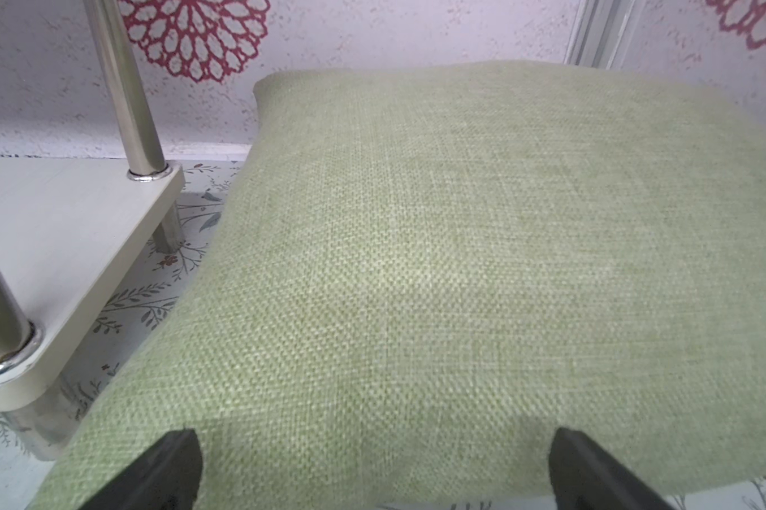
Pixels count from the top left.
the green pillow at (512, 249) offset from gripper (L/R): Right: 0.048 m.
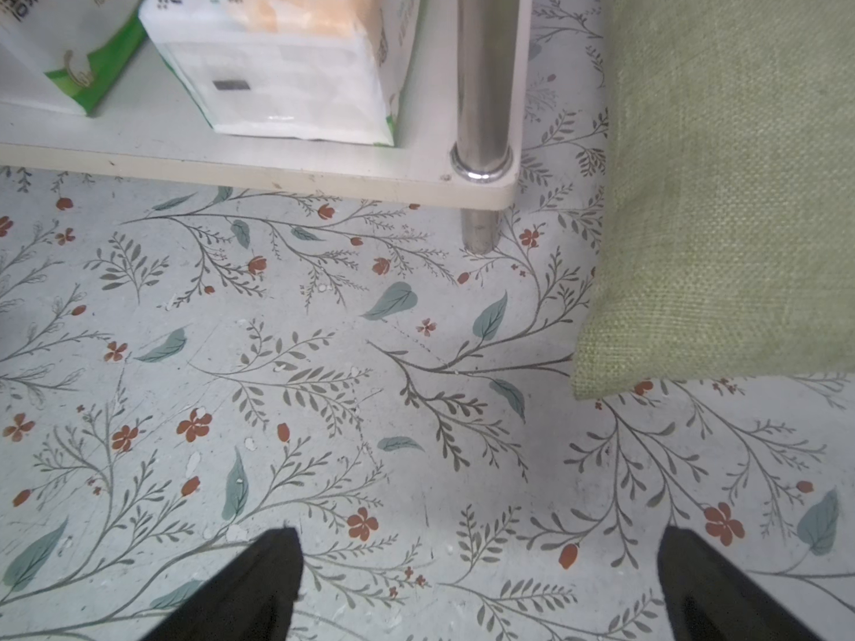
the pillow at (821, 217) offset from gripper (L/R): Right: 0.116 m.
